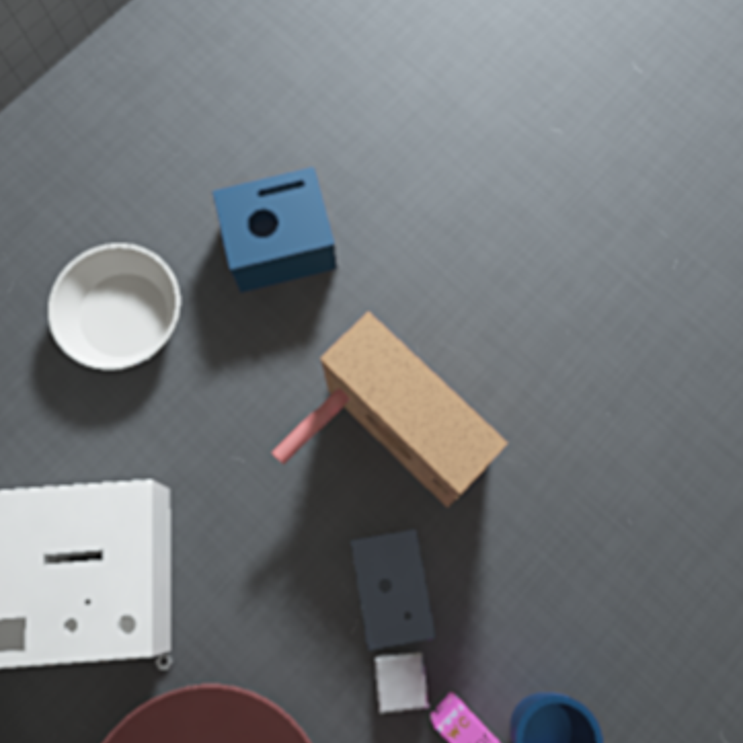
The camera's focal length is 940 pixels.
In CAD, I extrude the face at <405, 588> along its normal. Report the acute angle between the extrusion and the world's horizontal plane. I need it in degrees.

90°

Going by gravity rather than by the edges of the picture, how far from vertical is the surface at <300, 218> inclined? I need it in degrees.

90°

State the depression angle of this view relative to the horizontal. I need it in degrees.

77°

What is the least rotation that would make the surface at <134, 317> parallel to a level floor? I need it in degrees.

0°

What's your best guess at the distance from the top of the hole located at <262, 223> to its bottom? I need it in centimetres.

2 centimetres

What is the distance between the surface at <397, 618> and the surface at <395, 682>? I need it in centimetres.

4 centimetres

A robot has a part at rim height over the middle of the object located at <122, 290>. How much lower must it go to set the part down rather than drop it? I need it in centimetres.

3 centimetres

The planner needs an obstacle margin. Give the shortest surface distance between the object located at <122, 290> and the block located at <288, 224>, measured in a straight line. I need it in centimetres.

4 centimetres

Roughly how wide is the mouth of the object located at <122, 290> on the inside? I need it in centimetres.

10 centimetres

